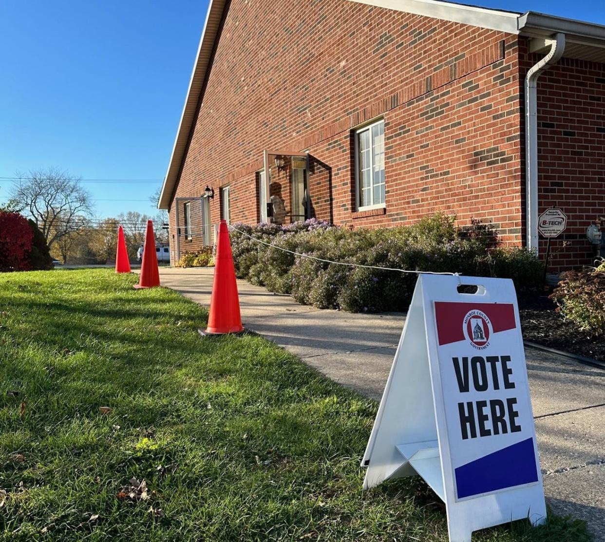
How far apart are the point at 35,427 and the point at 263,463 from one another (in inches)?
49.9

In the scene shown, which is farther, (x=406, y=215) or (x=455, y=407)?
(x=406, y=215)

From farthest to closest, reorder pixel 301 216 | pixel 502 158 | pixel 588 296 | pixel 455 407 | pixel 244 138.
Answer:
pixel 244 138 → pixel 301 216 → pixel 502 158 → pixel 588 296 → pixel 455 407

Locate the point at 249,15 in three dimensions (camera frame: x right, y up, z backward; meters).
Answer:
(-1.51, 7.27, -14.01)

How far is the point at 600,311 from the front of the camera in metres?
4.36

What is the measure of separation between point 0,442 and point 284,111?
10876 millimetres

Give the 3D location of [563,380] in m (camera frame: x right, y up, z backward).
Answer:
(1.95, -0.81, -3.67)

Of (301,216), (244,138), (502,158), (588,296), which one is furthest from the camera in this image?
(244,138)

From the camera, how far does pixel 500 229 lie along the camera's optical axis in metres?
6.45

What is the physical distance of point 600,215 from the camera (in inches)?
259

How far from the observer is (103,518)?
194 cm

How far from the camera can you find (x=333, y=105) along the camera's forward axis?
10047 mm

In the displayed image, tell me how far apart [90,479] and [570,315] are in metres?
4.41

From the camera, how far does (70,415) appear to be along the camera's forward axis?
9.17 feet

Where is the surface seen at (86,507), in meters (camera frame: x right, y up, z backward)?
(-0.87, -0.95, -1.99)

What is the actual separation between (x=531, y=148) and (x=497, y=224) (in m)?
1.03

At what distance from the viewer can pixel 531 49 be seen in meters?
6.04

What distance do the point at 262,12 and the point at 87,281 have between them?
8.70 metres

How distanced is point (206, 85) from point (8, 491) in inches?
711

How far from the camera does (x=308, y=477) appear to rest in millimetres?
2268

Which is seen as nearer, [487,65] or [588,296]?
[588,296]

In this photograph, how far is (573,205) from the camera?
253 inches

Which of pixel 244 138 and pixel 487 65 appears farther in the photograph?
pixel 244 138
